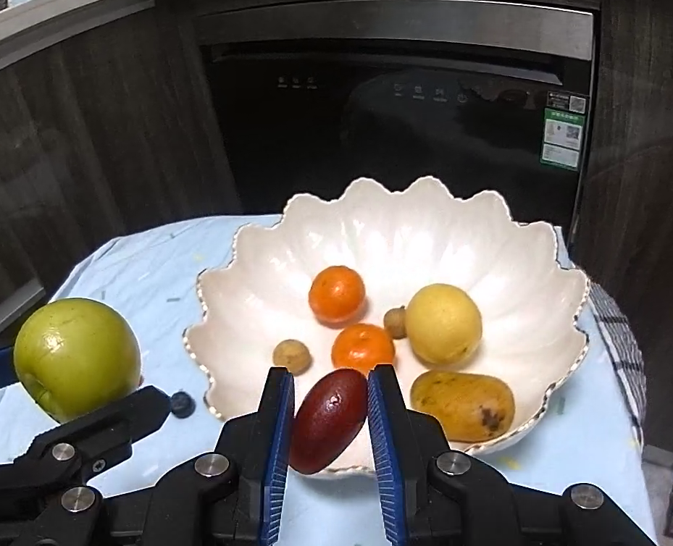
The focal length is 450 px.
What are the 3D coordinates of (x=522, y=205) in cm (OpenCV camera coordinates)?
(22.2, -8.0, 49.7)

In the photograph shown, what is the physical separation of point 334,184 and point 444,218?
0.308m

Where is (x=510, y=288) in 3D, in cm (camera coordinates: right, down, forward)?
(14.1, 1.3, 34.3)

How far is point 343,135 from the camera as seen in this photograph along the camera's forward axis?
598 mm

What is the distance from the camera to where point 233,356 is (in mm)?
318

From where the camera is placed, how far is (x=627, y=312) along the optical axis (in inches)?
19.02

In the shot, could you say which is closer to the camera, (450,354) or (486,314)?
(450,354)

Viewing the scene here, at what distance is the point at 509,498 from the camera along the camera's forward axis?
0.223 feet

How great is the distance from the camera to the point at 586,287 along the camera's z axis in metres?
0.268

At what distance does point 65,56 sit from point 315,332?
536 millimetres

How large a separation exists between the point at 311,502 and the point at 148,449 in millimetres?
132

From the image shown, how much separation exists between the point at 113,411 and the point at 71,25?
624 mm

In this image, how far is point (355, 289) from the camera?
0.345 m

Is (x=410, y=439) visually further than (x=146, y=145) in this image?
No

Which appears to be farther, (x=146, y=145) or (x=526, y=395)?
(x=146, y=145)

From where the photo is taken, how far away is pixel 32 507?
0.085m

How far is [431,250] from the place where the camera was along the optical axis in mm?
394
